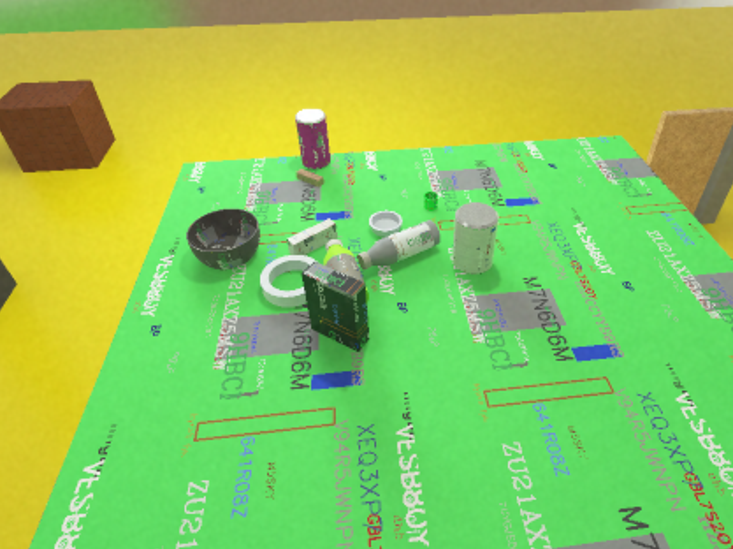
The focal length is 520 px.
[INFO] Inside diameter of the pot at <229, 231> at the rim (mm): 120
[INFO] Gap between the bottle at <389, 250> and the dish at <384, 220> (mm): 28
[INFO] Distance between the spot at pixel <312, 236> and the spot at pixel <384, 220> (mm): 156
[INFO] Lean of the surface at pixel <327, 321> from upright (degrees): 0
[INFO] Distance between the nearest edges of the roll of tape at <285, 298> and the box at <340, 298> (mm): 45
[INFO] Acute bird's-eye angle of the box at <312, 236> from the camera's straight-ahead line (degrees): 55
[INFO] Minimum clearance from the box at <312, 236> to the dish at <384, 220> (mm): 64
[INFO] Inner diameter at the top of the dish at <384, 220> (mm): 56
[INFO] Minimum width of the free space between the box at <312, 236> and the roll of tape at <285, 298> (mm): 13
